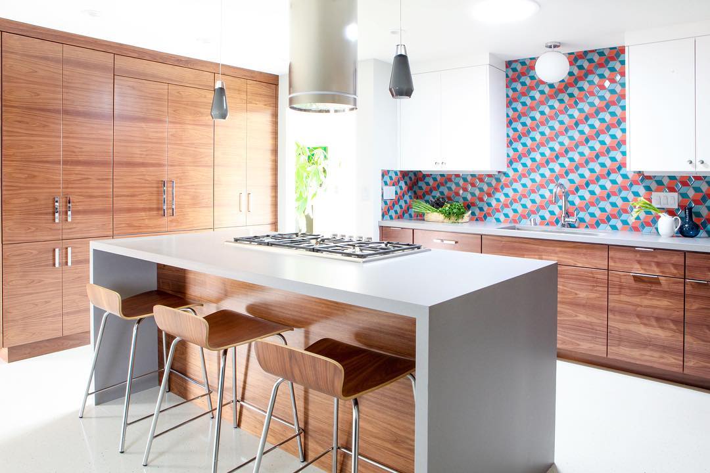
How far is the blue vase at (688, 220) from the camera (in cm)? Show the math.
Endpoints: (691, 204), (684, 237)
Physical size ≈ 22.8 cm
Size in the image = √((691 - 684)² + (237 - 204)²) = 34 px
Focal length ≈ 520 px
Depth = focal length × physical size / size in the image = 520 × 22.8 / 34 = 348.7 cm
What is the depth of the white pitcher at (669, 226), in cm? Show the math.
Endpoints: (666, 214), (666, 237)
Physical size ≈ 15.8 cm
Size in the image = 237 - 214 = 23 px
Depth = focal length × physical size / size in the image = 520 × 15.8 / 23 = 357.2 cm
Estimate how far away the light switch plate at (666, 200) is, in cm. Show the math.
Endpoints: (651, 200), (678, 200)
Physical size ≈ 19.6 cm
Size in the image = 678 - 651 = 27 px
Depth = focal length × physical size / size in the image = 520 × 19.6 / 27 = 377.5 cm
